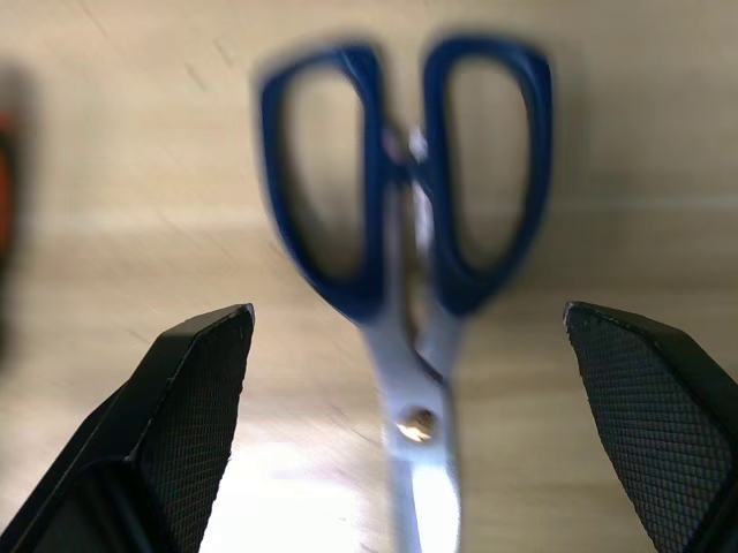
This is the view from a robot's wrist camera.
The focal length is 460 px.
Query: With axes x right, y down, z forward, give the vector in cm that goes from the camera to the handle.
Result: (2.8, 0.2, 13.1)
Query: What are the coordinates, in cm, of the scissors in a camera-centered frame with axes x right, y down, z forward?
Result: (1.3, 2.7, 13.3)
